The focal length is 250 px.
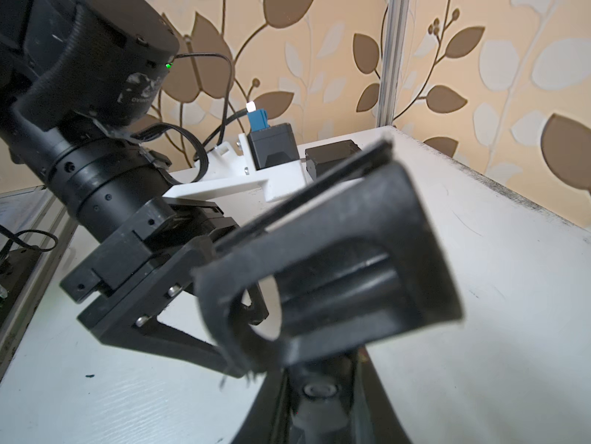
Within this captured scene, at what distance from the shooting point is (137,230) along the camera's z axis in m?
0.14

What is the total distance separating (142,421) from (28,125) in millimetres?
217

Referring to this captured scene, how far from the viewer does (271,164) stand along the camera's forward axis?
0.577ft

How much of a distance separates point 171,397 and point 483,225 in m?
0.43

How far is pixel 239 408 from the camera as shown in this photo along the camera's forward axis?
21.7 cm

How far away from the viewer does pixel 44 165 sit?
0.16 metres

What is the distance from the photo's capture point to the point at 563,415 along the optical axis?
0.18 meters

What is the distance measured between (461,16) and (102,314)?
64.8cm

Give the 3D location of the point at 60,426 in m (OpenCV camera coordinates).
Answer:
(-0.193, 0.157, 0.225)

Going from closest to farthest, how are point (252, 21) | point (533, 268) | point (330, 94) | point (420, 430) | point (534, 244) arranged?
point (420, 430) → point (533, 268) → point (534, 244) → point (252, 21) → point (330, 94)

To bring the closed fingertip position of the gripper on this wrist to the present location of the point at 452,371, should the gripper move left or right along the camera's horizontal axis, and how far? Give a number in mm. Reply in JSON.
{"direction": "right", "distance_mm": 135}

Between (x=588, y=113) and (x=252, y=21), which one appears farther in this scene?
(x=252, y=21)

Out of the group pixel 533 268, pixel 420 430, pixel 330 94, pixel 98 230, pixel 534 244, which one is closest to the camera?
pixel 98 230

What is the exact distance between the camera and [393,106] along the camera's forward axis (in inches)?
25.85

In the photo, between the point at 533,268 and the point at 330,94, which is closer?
the point at 533,268

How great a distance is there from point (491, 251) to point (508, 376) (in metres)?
0.16

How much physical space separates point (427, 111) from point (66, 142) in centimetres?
63.0

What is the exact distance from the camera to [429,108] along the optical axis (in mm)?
551

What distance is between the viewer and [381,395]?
6.7 centimetres

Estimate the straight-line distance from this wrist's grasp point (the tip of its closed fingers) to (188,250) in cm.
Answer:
8.8

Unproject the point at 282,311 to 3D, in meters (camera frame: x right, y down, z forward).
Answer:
(-0.003, 0.022, 0.067)

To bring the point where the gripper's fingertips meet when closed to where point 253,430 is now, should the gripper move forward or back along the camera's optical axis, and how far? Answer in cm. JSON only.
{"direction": "back", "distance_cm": 3.5}

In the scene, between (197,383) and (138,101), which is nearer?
(138,101)

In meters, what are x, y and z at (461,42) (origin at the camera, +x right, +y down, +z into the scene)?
(0.319, -0.321, 0.444)

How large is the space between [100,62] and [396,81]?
66.6cm

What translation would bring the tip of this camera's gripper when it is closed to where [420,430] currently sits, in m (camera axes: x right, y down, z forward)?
(0.090, 0.104, 0.094)

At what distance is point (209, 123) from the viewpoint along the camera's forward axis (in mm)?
587
